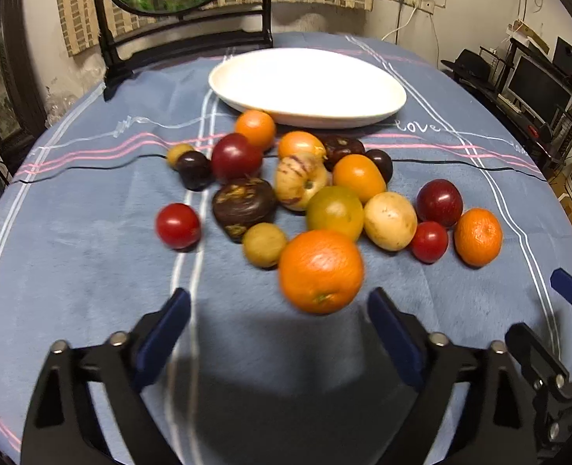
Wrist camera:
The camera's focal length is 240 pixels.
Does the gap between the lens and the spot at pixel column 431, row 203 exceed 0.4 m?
no
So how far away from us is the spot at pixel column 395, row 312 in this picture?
0.088 m
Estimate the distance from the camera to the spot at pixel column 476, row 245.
0.133 m
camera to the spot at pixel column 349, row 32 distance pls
0.806 m
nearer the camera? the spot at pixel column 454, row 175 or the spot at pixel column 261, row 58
the spot at pixel column 454, row 175
